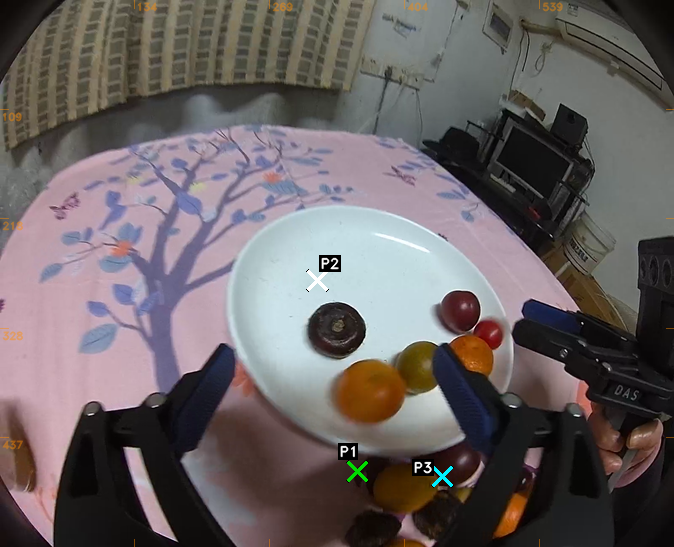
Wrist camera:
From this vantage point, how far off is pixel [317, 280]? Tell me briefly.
Its depth is about 23.9cm.
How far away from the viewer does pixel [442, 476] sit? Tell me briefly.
It's roughly 11.8cm from the lens.
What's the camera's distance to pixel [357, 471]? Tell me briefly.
13.6cm.
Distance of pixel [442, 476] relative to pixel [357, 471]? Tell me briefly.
It comes to 5.7cm.
